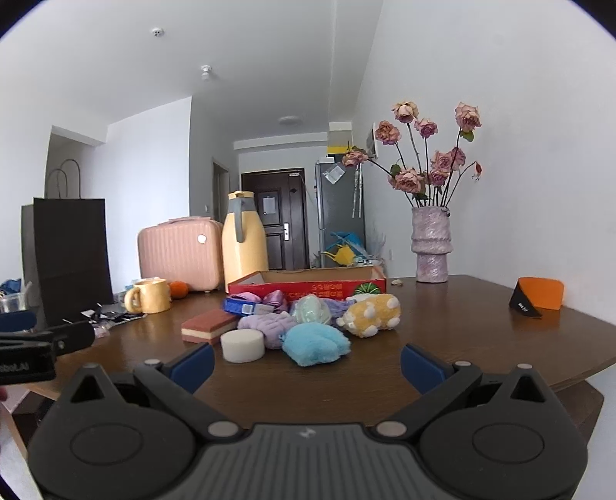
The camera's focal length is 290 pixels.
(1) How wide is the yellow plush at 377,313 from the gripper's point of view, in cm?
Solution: 5.5 cm
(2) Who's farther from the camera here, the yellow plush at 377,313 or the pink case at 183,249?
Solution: The pink case
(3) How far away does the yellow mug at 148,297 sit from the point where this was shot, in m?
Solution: 0.627 m
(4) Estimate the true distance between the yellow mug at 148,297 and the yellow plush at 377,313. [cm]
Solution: 53.7 cm
